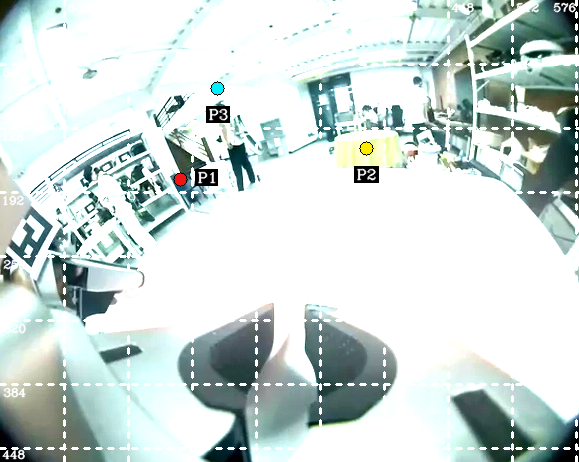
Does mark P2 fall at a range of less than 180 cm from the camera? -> Yes
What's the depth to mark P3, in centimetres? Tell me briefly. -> Around 322.0 cm.
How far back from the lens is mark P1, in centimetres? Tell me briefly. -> Close to 294.0 cm.
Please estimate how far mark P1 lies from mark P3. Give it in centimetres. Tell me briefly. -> Approximately 291.8 cm.
